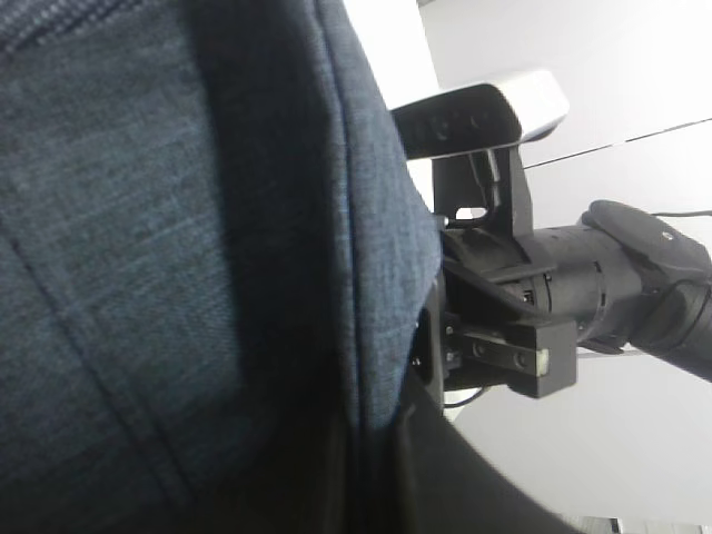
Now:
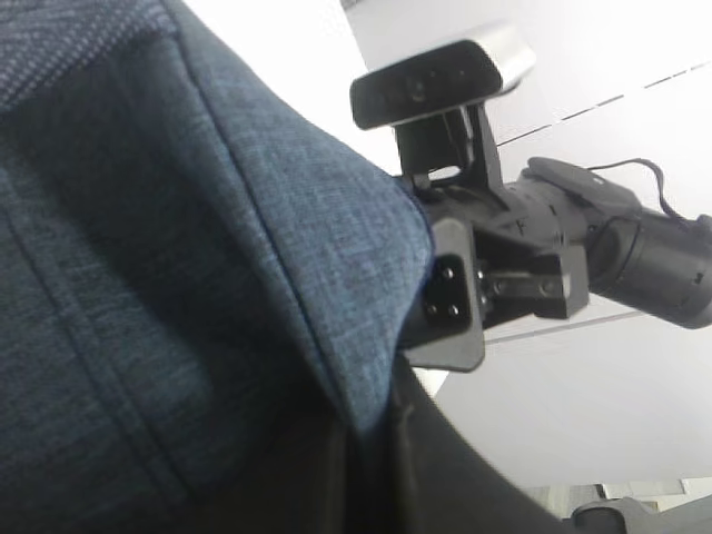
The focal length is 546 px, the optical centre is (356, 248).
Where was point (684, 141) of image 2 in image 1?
out of view
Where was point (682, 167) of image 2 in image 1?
out of view
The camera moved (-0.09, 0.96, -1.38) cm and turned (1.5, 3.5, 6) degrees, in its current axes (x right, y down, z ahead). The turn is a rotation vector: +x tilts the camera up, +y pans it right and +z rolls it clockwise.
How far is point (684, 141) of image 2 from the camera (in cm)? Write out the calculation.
In image 1: out of view, so can't triangulate
Estimated depth ~ 79.8 cm
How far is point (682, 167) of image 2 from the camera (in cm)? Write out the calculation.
In image 1: out of view, so can't triangulate
Estimated depth ~ 81.2 cm
